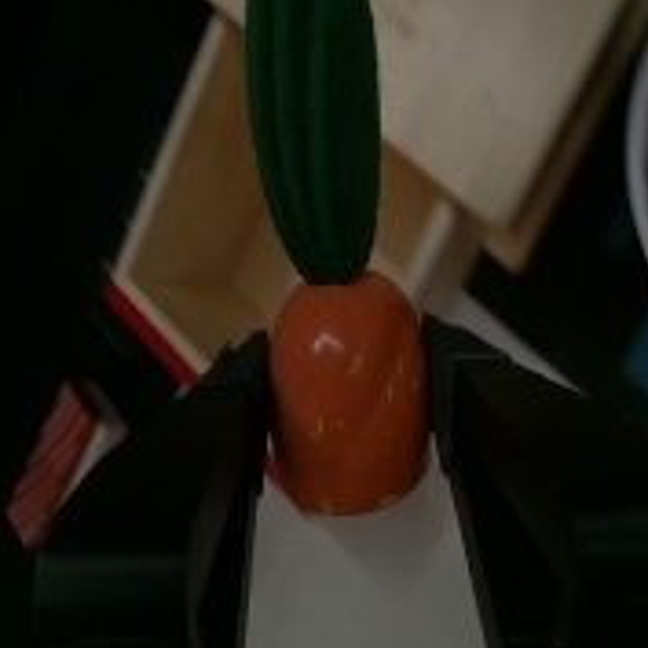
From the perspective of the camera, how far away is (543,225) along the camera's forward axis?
0.264 meters

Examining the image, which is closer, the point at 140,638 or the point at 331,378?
the point at 140,638

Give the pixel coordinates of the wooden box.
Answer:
(488,20)

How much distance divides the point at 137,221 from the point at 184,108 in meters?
0.040

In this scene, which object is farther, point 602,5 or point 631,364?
point 631,364

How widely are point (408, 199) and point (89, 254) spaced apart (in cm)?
20.4

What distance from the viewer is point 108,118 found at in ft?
1.166

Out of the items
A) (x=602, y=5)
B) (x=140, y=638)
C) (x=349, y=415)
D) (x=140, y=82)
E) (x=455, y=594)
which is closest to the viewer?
(x=140, y=638)

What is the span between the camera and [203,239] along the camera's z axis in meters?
0.269

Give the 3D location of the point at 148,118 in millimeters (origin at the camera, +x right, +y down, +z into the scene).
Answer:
(-107, -94, 343)

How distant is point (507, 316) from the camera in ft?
0.883

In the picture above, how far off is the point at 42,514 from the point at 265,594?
0.131 metres

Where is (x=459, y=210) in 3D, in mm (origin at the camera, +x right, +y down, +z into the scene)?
(44, -28, 188)

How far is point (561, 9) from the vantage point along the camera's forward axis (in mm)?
165

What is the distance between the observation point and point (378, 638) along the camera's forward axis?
287 millimetres

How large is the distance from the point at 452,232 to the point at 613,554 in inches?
5.17

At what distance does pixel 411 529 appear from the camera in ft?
0.929

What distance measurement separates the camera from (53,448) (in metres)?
0.322
